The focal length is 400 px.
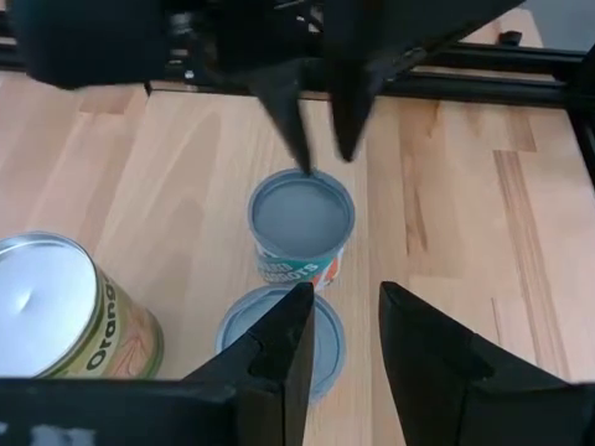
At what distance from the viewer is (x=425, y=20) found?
103 millimetres

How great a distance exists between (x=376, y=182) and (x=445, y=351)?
1.050 ft

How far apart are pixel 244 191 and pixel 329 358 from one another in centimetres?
15.8

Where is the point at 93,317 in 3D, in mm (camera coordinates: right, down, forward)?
(-87, 41, 173)

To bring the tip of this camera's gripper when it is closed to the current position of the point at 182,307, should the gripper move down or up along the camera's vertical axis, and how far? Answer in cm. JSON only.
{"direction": "down", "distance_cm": 3.7}

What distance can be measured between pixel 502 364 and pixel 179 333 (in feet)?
0.762

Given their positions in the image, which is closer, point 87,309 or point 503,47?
point 87,309

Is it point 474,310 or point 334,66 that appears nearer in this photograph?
point 334,66

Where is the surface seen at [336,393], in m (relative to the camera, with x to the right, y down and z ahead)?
(0.024, 0.104, 0.243)

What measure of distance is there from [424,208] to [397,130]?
0.314 ft

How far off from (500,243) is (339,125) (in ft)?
0.736

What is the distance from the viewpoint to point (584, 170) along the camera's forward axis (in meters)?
0.392

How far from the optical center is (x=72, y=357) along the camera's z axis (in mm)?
167

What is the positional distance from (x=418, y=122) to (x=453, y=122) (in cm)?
3.7

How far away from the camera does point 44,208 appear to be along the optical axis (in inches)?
14.14

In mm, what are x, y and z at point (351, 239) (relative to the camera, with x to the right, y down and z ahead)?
(40, 12, 297)

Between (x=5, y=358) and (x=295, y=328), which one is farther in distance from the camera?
(x=5, y=358)

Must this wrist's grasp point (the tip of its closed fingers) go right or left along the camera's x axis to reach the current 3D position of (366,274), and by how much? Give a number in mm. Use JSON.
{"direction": "right", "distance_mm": 36}

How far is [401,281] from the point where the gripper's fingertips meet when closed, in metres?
0.233

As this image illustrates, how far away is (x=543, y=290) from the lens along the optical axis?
1.070 feet

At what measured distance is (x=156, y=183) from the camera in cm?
31.9

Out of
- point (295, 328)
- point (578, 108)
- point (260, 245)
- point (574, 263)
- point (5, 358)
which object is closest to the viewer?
point (295, 328)

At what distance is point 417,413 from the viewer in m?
0.076

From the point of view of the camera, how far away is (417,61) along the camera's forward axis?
39.3cm

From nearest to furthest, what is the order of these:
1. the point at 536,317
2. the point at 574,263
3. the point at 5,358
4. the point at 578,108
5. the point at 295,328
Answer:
the point at 295,328, the point at 5,358, the point at 536,317, the point at 574,263, the point at 578,108

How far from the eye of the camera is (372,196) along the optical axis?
0.370 meters

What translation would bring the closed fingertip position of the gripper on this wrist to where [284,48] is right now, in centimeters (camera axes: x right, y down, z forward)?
(-1.7, -8.1, 3.2)
